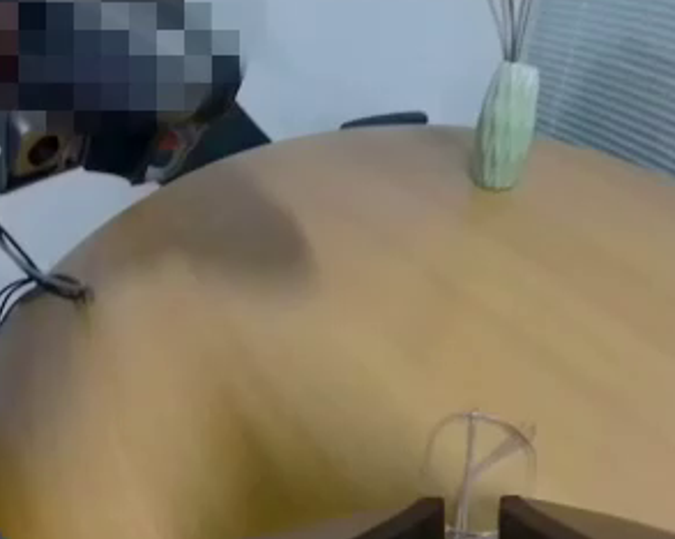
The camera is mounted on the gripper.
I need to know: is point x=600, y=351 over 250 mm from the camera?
nope

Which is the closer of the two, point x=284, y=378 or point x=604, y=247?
Point x=284, y=378 is nearer the lens.

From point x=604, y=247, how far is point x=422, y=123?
Approximately 820 mm.

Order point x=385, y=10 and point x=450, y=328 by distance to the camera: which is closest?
The nearer one is point x=450, y=328.

